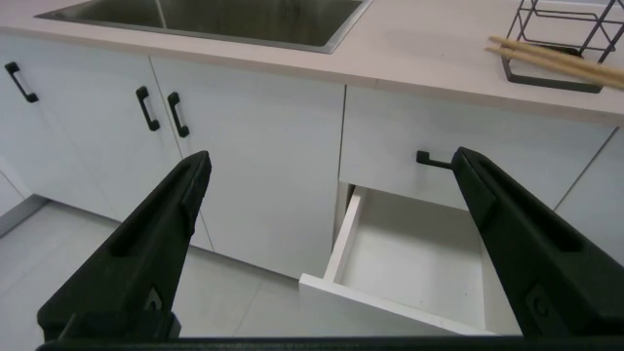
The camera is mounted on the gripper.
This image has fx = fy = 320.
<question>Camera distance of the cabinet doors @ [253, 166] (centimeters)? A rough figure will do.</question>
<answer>69</answer>
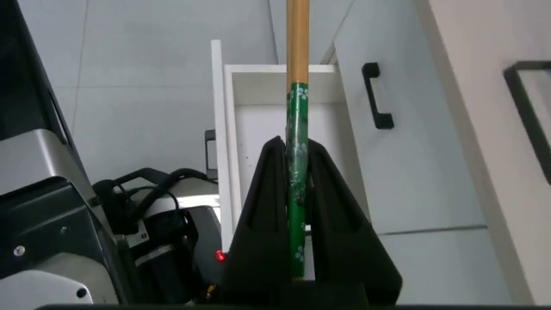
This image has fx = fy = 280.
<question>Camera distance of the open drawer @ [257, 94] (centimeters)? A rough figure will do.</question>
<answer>62</answer>
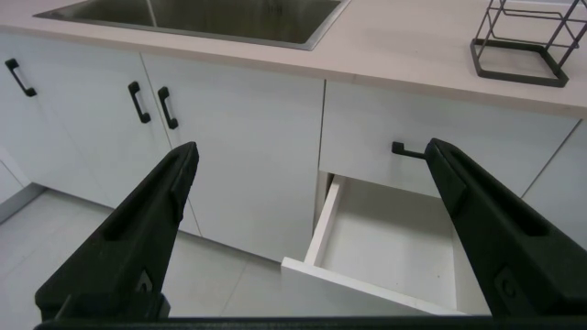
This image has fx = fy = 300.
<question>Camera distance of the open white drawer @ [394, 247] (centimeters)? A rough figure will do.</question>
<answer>70</answer>
